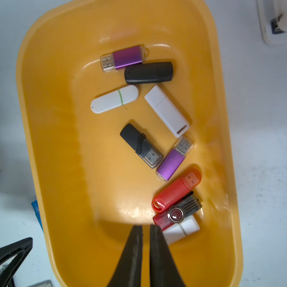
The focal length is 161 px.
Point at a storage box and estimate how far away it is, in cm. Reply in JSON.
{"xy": [65, 124], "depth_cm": 18.4}
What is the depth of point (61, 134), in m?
0.178
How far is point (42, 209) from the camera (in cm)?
14.9
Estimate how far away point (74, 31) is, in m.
0.149
